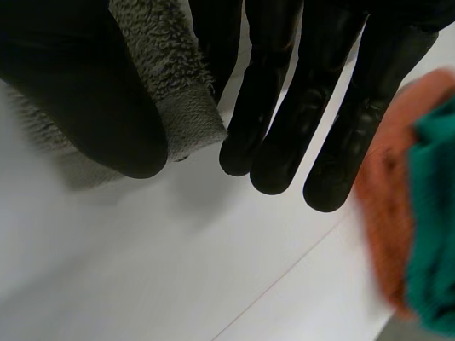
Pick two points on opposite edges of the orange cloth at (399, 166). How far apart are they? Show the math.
True span ≈ 19.4 cm
Edge pixels: (376, 275), (419, 80)
Span in pixels = √((419 − 376)² + (275 − 80)²) = 200 px
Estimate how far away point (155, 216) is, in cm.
18.9
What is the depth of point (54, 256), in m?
0.16
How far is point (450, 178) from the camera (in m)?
0.22
